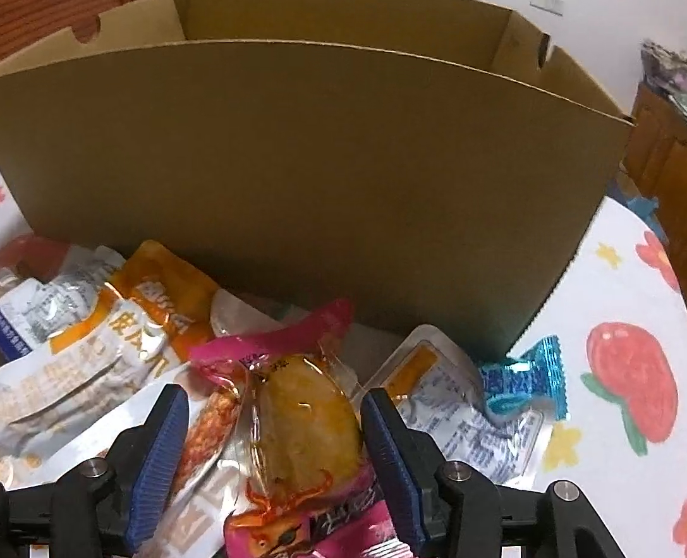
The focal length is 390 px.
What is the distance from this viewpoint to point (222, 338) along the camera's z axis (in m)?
0.147

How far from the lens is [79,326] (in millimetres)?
141

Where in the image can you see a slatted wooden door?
(0,1)

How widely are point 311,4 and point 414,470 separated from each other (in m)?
0.329

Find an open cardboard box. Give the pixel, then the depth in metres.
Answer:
[285,159], 0.119 metres

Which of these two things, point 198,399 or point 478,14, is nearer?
point 198,399

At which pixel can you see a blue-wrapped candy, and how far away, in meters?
(531,380), 0.143 meters

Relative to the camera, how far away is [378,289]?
155 mm

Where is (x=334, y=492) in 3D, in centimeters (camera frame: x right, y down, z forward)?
(-0.1, 6.4, 10.5)

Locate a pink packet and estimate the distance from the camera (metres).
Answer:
[304, 538], 0.105 metres

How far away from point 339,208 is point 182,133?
0.197 ft

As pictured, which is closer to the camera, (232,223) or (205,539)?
(205,539)

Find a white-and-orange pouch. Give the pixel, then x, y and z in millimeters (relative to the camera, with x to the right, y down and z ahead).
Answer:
(64, 380), at (-106, 40, 118)

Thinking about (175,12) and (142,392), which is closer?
(142,392)

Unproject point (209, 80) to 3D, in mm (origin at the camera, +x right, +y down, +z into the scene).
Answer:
(-38, -60, 101)

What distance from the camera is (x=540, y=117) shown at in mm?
86

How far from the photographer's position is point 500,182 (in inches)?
4.13

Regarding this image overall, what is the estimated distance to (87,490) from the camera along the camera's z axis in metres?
0.057

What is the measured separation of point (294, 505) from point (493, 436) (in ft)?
0.249

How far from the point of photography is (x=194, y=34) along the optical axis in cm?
29.7

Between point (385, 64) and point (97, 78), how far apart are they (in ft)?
0.327

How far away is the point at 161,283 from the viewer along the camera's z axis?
0.518ft
